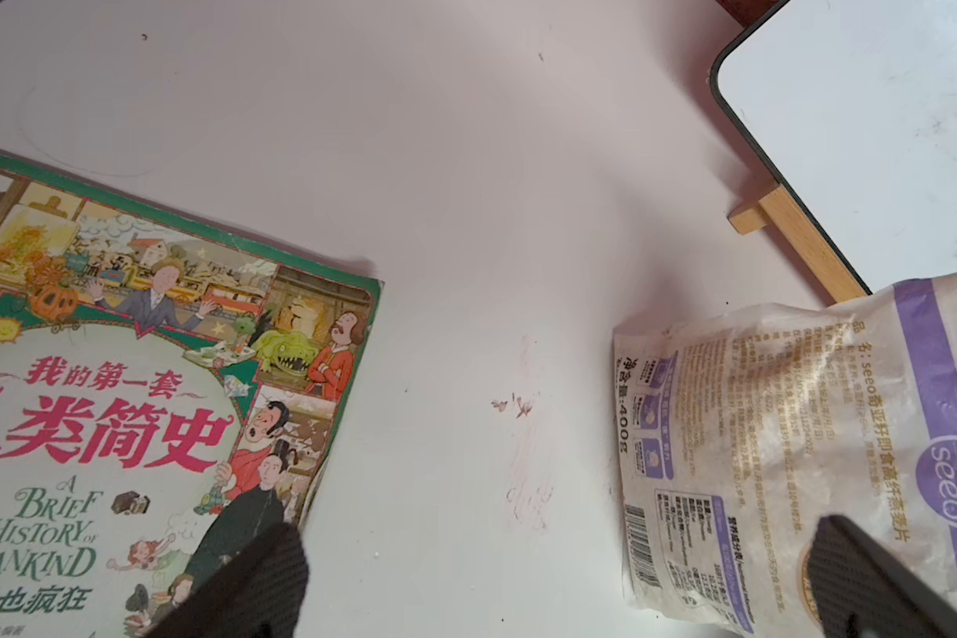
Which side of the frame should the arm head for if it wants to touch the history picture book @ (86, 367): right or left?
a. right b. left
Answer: b
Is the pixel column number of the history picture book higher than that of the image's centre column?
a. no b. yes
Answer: a
